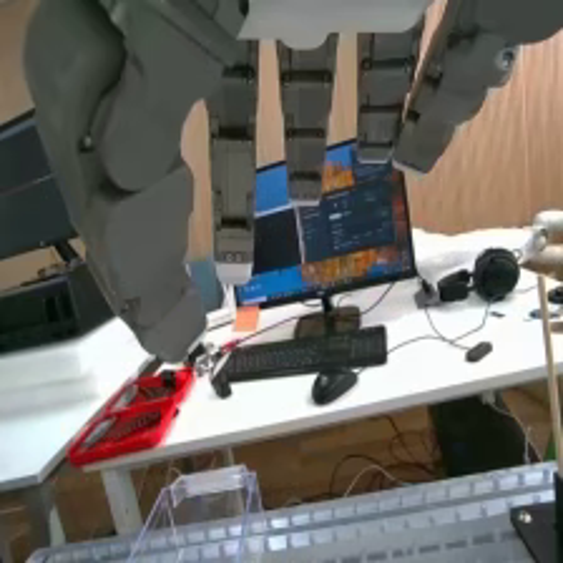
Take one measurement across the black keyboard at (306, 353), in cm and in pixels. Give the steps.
Physical span ~ 42.4 cm
Endpoints: (226, 364), (385, 344)
Span in pixels = sqrt((385 - 226)**2 + (364 - 344)**2) = 160 px
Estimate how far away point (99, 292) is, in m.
1.09
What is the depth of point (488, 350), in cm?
70.7
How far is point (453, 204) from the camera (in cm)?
240.0
